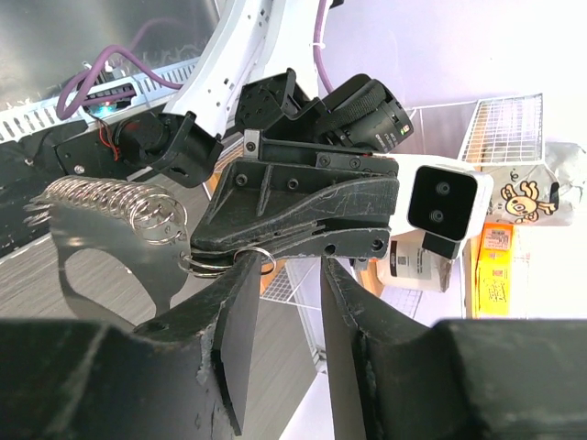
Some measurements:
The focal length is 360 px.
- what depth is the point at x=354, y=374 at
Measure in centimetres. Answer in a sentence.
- The photo places the point at x=354, y=374 at a depth of 6.8 cm.
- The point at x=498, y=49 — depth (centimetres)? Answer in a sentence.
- The distance from the camera to the point at x=498, y=49 is 48.0 cm.
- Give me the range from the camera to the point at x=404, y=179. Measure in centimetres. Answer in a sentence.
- The range from the camera to the point at x=404, y=179 is 22.7 cm.
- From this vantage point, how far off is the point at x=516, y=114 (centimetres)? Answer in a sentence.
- The camera sees the point at x=516, y=114 at a depth of 46.3 cm.
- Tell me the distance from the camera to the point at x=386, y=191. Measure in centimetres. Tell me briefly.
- The point at x=386, y=191 sits 20.7 cm from the camera.
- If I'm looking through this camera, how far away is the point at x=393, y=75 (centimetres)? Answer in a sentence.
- The range from the camera to the point at x=393, y=75 is 57.0 cm.
